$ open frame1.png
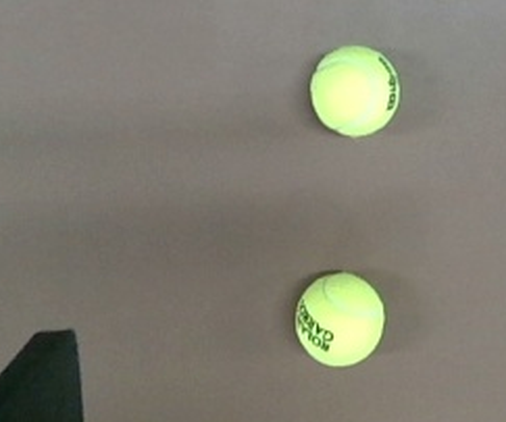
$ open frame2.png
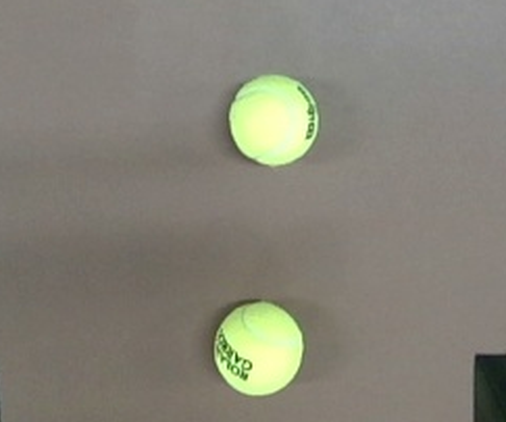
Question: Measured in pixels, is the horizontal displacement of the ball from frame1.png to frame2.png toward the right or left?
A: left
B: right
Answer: A

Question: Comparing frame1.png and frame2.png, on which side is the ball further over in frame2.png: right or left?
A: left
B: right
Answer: A

